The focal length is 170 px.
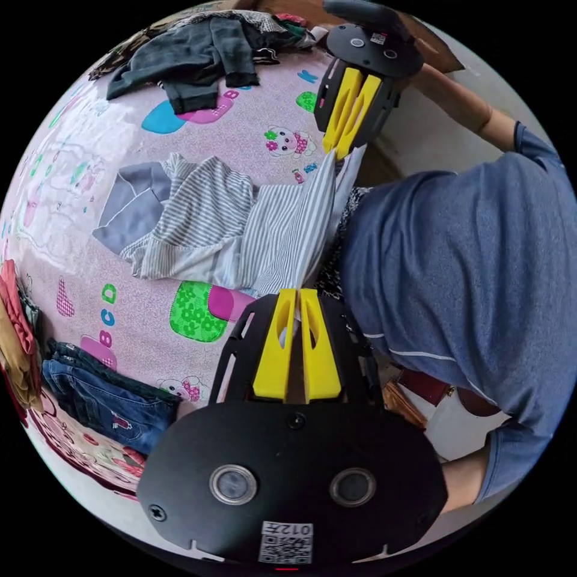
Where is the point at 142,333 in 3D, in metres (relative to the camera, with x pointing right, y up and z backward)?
(-0.344, -0.095, -0.298)

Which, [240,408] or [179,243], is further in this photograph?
[179,243]

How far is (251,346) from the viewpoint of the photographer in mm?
79

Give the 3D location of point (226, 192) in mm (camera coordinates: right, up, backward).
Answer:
(-139, 221, -322)

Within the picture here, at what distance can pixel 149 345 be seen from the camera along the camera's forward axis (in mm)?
312

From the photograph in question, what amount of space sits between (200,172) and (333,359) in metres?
0.42

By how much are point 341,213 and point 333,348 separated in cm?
47.2

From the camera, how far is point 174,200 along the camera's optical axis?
0.920 ft

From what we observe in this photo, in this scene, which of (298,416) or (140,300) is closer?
(298,416)

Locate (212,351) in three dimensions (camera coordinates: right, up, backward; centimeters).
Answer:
(-18.6, -13.9, -36.9)

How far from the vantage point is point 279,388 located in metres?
0.06

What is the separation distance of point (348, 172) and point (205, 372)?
0.71m

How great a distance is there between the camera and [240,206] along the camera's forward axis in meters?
0.34

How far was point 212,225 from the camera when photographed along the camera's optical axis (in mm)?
327

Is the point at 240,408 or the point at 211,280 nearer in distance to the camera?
the point at 240,408

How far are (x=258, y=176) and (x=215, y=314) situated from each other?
13.32 inches

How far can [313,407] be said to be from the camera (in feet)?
0.17

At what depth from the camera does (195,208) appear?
30.4 cm

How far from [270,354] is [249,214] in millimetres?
348

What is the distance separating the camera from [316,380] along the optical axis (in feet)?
0.22

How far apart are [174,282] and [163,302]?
2.06 inches
